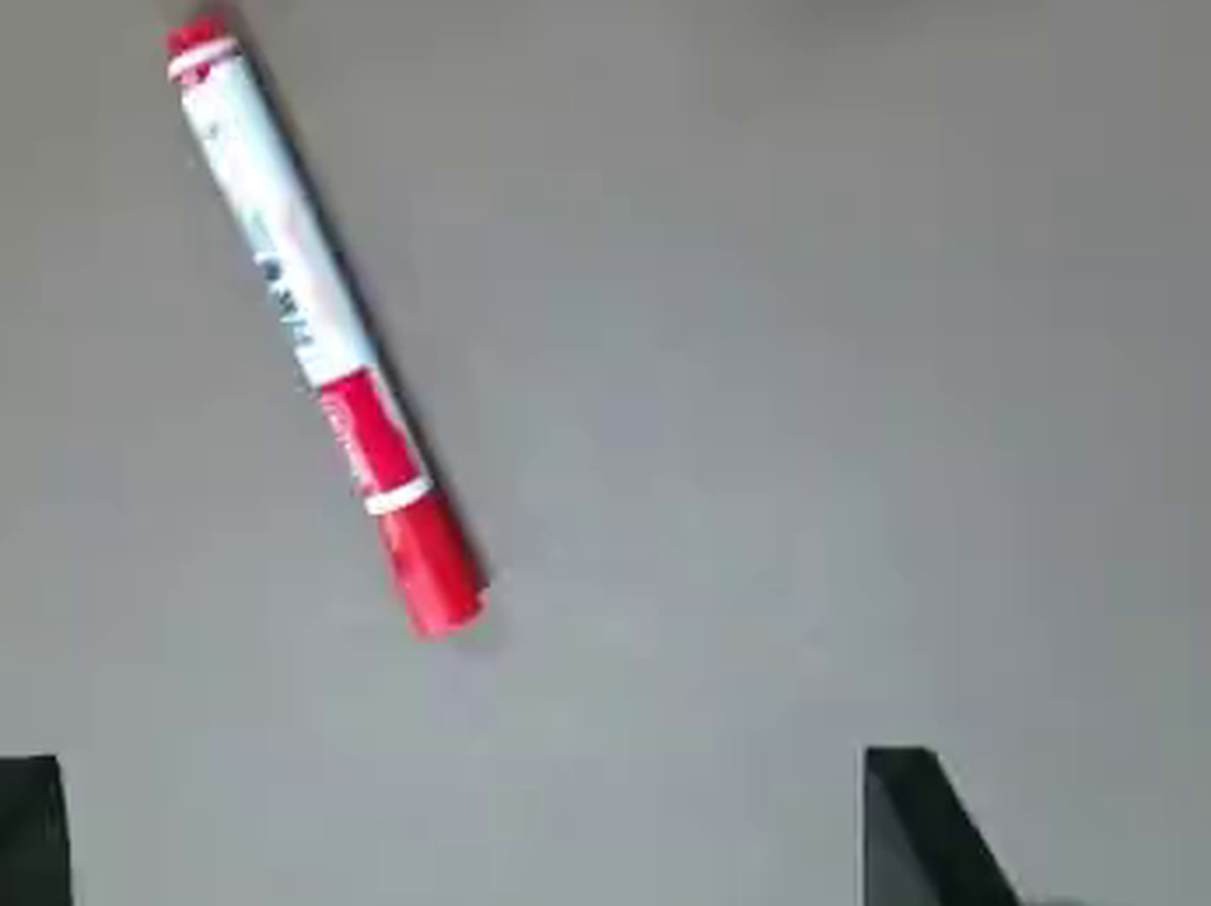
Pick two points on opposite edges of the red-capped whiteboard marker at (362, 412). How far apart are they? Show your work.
Real size ≈ 14.5 cm
Endpoints: (187, 21), (458, 624)
Size in pixels = √((458 - 187)² + (624 - 21)²) = 661 px
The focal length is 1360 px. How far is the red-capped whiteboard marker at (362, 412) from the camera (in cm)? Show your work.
Distance from the camera = focal length × real size / size in pixels = 1360 × 14.5 / 661 = 29.8 cm
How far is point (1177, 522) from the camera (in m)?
0.29
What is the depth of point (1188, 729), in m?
0.30
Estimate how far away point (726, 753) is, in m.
0.31
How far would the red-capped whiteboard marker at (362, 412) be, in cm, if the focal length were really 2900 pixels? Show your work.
Distance from the camera = focal length × real size / size in pixels = 2900 × 14.5 / 661 = 63.6 cm
